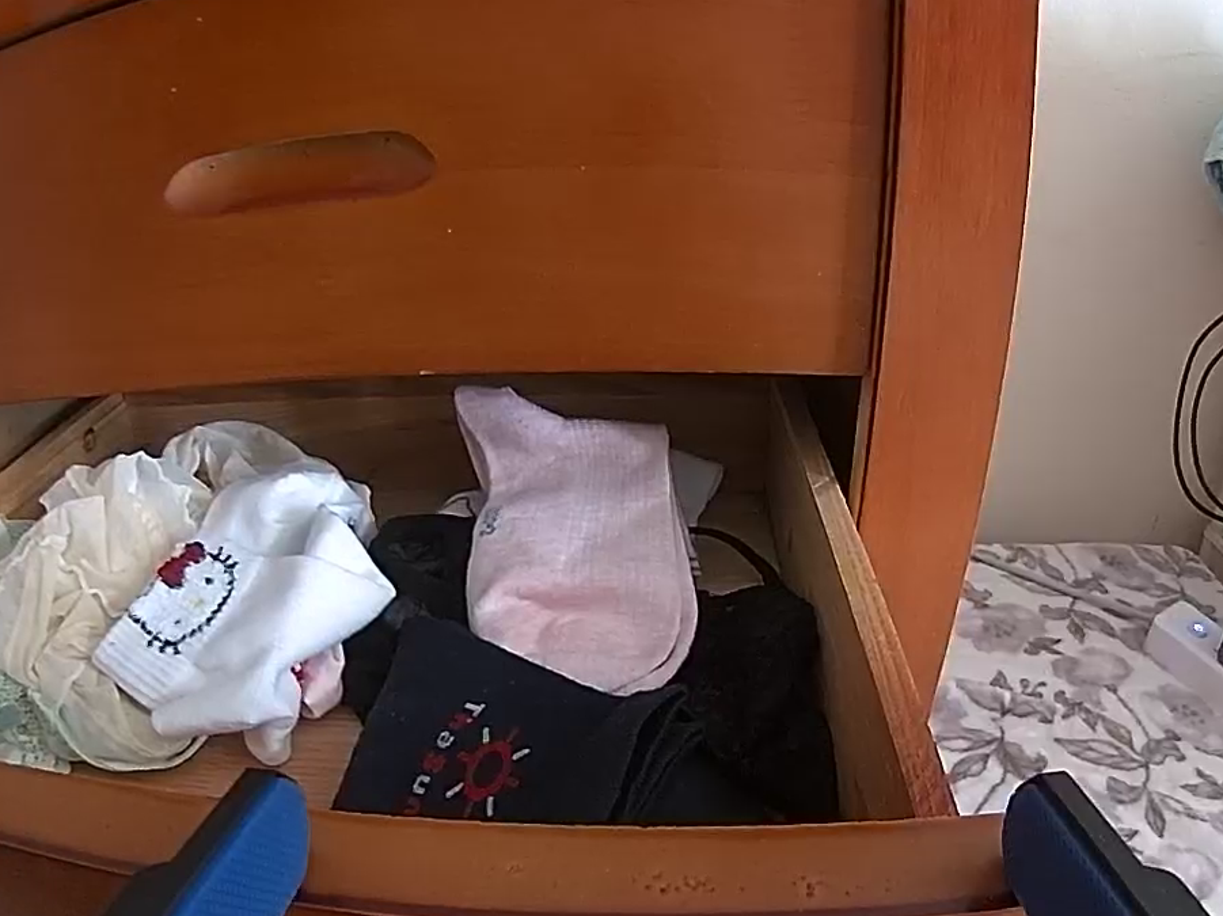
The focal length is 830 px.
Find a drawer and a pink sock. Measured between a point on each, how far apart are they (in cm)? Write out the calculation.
Drawer: at (591, 148), depth ≈ 24.0 cm
Pink sock: at (576, 577), depth ≈ 29.2 cm
Gap in the image plane ≈ 13.6 cm
Depth gap = 29.2 − 24.0 = 5.2 cm
Straight-line distance = √(gap in the image plane² + depth gap²) = √(13.6² + 5.2²) = 14.6 cm
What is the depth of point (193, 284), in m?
0.259
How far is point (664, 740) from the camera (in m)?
0.226
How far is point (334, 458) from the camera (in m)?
0.404
